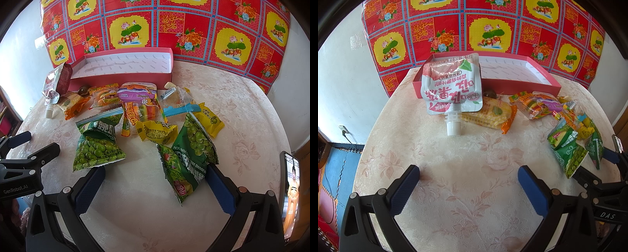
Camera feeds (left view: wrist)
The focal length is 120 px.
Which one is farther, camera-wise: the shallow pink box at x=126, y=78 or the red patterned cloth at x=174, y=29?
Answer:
The red patterned cloth
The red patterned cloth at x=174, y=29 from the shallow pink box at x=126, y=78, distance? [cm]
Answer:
~20.4 cm
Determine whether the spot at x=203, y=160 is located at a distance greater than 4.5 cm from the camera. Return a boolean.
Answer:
True
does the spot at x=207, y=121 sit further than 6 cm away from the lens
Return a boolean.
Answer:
True
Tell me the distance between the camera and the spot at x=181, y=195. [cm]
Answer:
~8.8 cm
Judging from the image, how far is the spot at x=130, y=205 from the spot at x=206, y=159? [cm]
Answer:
~8.0 cm
